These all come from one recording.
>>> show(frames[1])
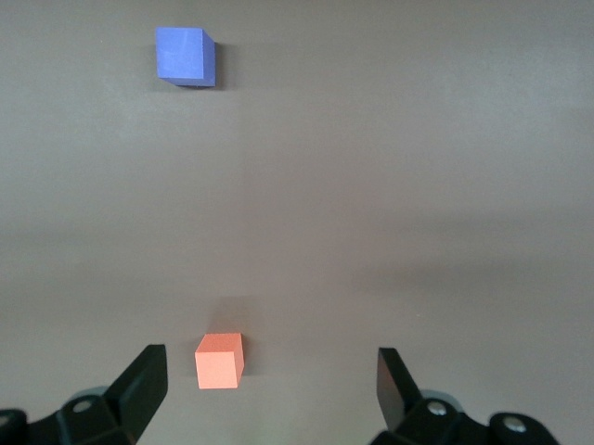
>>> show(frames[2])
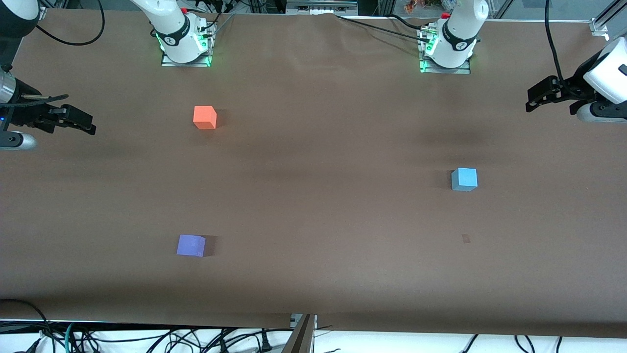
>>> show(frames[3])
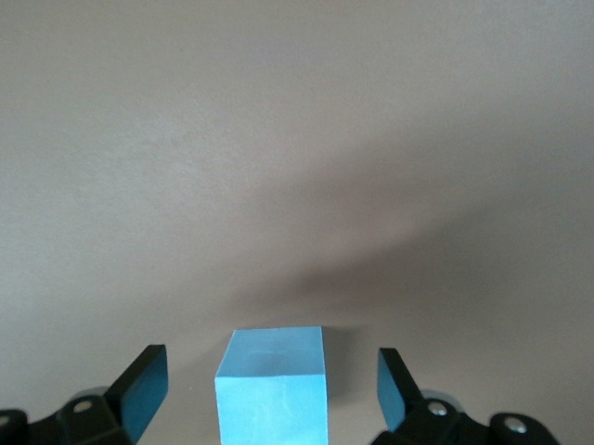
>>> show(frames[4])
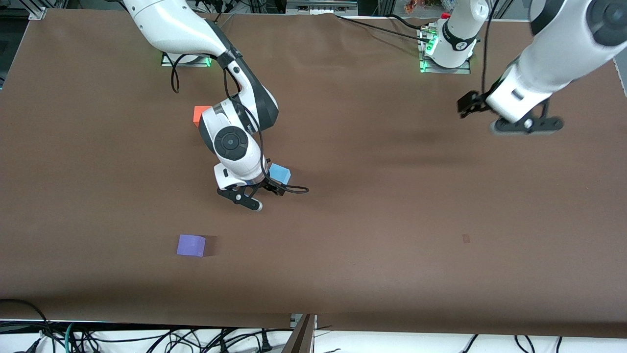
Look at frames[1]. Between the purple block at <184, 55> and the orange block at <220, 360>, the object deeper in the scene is the orange block.
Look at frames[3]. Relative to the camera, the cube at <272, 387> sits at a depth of 0.19 m.
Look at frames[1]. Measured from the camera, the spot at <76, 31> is 0.50 m away.
